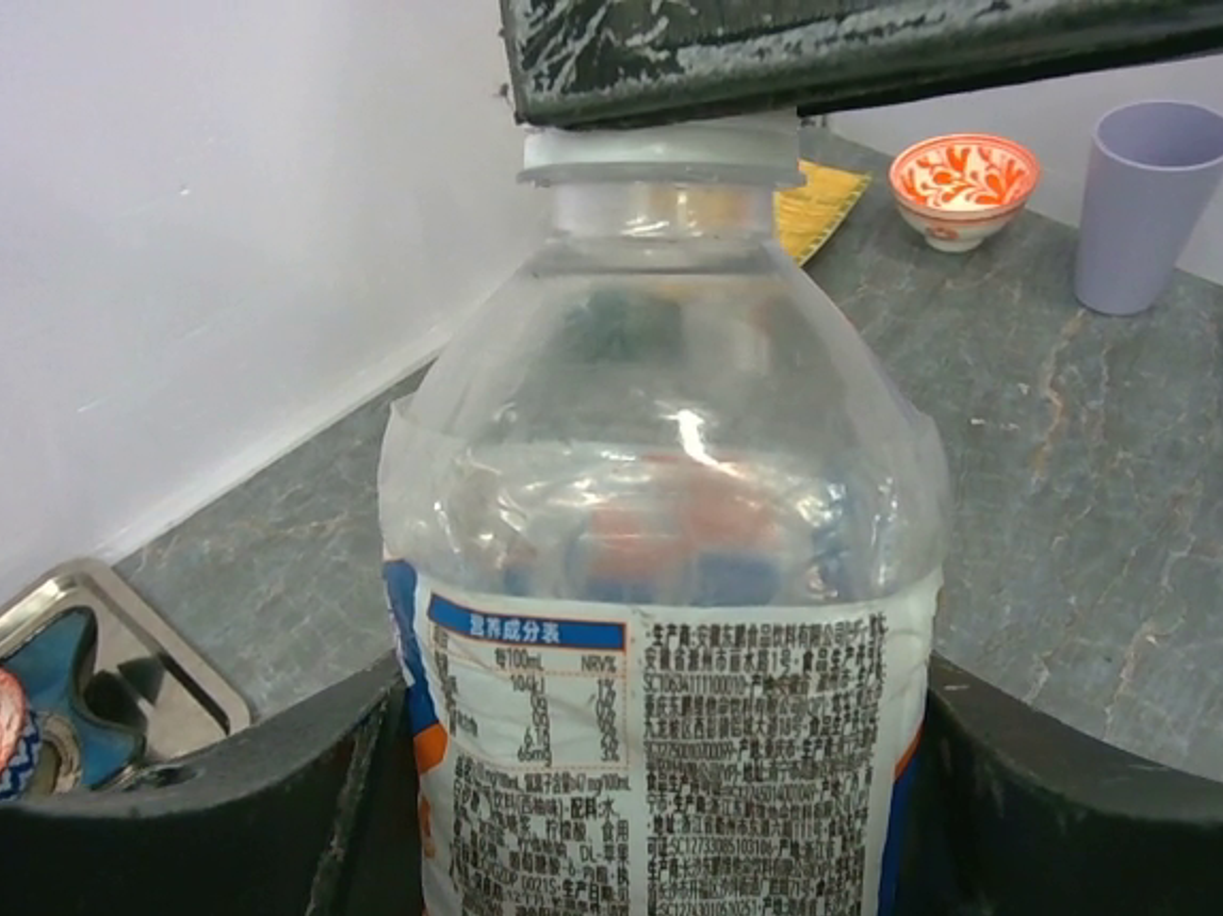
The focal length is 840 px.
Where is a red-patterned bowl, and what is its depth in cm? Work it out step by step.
Location: (961, 186)
Edges: (908, 220), (1017, 145)
Apparent span = sqrt((1017 - 908)^2 + (220 - 145)^2) = 132 px
Physical span ≈ 11.2 cm
Distance from the camera = focal length * physical span / apparent span = 840 * 11.2 / 132 = 71.3 cm
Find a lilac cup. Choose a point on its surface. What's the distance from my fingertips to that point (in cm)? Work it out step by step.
Where the fingertips would meet: at (663, 618), depth ≈ 14.9 cm
Lilac cup: at (1160, 154), depth ≈ 57.2 cm
Forward = object depth - fingertip depth = 57.2 - 14.9 = 42.3 cm
Right of the fingertips ≈ 33.9 cm
Down from the fingertips ≈ -26.8 cm
Distance = sqrt(forward^2 + right^2 + down^2) = sqrt(42.3^2 + 33.9^2 + (-26.8)^2) = 60.5 cm
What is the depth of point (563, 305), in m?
0.089
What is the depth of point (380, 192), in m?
0.640
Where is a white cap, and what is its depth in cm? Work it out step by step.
Location: (753, 148)
Edges: (525, 148), (797, 148)
Apparent span = 797 - 525 = 272 px
Physical span ≈ 3.2 cm
Distance from the camera = focal length * physical span / apparent span = 840 * 3.2 / 272 = 9.9 cm
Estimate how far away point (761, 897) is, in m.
0.087
